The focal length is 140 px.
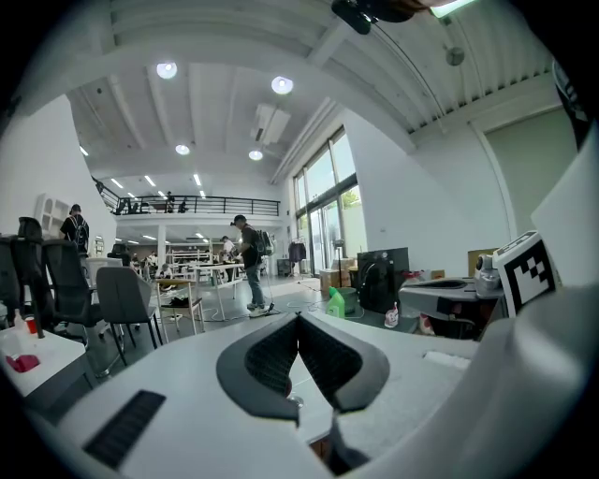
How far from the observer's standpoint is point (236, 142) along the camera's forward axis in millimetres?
5097

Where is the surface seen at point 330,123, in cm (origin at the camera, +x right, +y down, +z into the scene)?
(95.2, -337.4, 334.1)

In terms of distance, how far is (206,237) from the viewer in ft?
20.467

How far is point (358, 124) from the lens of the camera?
254.3cm

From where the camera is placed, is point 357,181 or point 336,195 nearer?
point 357,181

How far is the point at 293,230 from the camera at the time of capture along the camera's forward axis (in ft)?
19.474

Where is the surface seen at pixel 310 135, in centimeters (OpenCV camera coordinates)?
(41.1, -349.5, 403.0)

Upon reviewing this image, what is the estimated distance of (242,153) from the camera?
5809 millimetres

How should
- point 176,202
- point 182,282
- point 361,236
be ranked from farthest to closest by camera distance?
1. point 176,202
2. point 361,236
3. point 182,282

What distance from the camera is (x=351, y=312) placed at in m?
1.865

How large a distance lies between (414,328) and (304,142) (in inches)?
220.53

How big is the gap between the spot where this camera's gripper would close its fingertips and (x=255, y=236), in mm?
2042

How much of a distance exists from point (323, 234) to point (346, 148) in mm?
2648

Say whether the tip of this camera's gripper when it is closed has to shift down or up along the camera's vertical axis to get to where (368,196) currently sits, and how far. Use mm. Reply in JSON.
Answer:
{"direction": "up", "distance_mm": 942}

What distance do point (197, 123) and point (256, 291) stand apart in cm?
647.8

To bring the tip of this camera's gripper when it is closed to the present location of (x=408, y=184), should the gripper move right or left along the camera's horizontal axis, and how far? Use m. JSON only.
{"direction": "right", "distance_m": 1.789}

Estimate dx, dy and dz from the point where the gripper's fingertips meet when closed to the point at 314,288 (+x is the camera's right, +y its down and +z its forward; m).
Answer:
(0.423, 1.158, 3.333)

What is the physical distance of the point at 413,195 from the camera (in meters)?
1.826

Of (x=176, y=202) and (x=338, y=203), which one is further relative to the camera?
(x=176, y=202)

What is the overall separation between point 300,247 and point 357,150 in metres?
3.611

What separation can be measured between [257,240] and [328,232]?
2728 millimetres

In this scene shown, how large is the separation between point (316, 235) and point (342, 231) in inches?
49.26

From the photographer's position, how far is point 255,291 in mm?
2048

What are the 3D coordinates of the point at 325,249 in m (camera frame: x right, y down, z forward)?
(0.856, 0.272, 4.362)

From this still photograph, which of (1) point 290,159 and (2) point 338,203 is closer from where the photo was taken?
(2) point 338,203

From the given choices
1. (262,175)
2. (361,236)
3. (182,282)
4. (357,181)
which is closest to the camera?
(182,282)

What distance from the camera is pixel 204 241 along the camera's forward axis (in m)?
5.985
